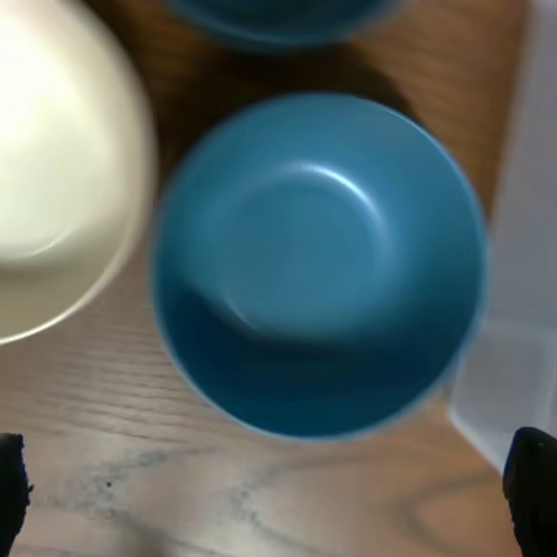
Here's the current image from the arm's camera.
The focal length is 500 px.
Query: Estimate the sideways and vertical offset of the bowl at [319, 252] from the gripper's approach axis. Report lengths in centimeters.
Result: Right 3.9 centimeters, then down 4.7 centimeters
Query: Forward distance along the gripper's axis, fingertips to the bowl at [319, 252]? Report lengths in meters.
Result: 0.209 meters
